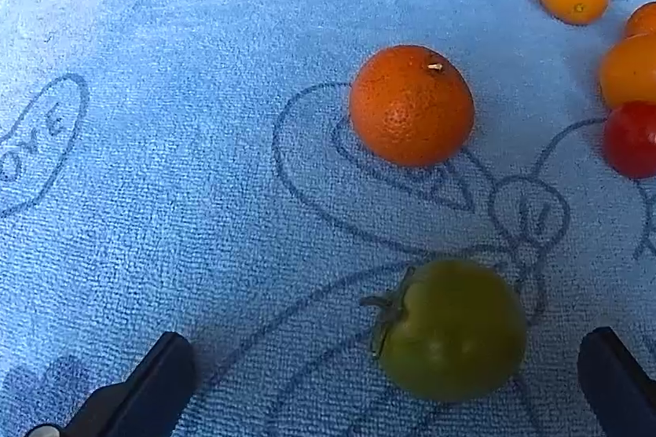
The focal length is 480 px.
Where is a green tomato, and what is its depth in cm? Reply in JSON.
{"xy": [450, 329], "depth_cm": 9.6}
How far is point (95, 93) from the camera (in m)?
0.172
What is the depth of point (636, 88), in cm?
15.6
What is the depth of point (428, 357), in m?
0.097
